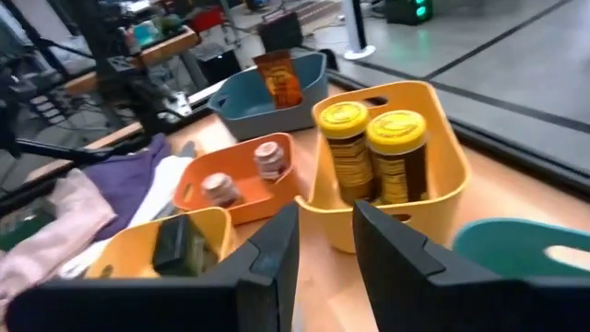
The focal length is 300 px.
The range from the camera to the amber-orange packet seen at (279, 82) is 50.8 centimetres.
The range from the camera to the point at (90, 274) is 30.9 centimetres.
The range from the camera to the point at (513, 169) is 32.1 centimetres.
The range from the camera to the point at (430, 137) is 35.0 centimetres.
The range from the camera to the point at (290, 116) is 48.7 centimetres.
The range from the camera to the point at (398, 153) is 24.6 centimetres.
